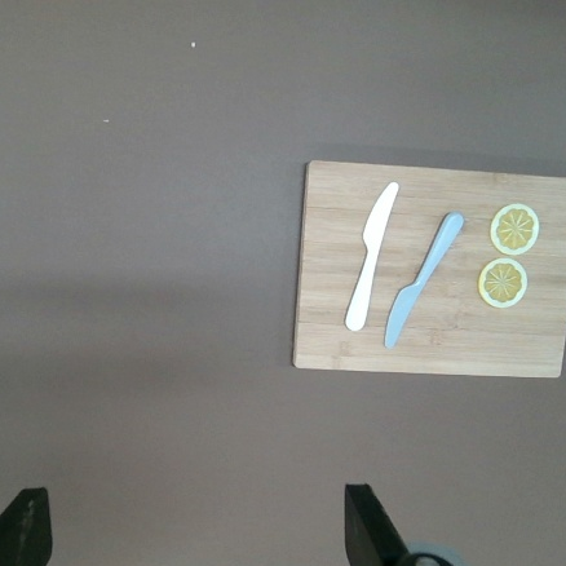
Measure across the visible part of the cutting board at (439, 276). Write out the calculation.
Physical span ~ 23.5 cm
Endpoints: (433, 372), (447, 170)
Span in the image = sqrt((447 - 433)**2 + (372 - 170)**2) = 202 px
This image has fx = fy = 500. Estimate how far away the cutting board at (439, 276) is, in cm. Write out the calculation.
Depth = focal length * physical span / span in the image = 500 * 23.5 / 202 = 58.2 cm
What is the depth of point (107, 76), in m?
0.55
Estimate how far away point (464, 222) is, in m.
0.57
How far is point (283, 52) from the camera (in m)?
0.55
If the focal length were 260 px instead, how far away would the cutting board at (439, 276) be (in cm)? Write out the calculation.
Depth = focal length * physical span / span in the image = 260 * 23.5 / 202 = 30.2 cm
